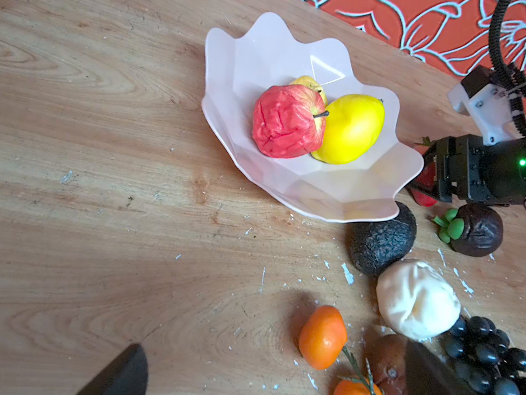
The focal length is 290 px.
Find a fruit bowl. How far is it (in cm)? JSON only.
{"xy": [324, 194], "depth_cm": 30.8}
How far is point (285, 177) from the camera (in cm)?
30.9
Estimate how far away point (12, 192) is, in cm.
21.2
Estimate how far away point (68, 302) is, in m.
0.195
